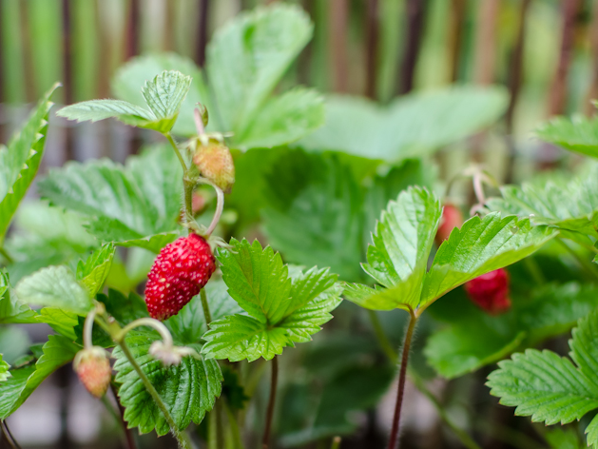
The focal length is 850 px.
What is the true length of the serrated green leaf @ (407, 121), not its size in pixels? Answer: Somewhere around 60 mm.
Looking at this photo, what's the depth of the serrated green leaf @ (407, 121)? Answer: About 250 mm.
